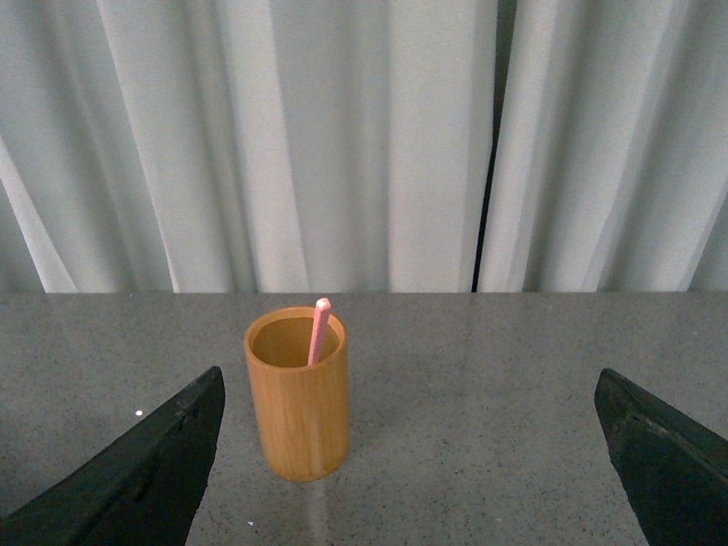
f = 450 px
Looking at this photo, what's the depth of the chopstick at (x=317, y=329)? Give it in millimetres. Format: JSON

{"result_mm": 288}

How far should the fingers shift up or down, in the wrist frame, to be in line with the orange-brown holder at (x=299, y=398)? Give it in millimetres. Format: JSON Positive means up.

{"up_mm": -180}

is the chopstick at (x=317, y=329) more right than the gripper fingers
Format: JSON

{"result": false}

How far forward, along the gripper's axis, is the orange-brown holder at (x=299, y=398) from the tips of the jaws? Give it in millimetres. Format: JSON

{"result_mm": 174}

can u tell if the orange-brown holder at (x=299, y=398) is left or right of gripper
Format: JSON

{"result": "left"}

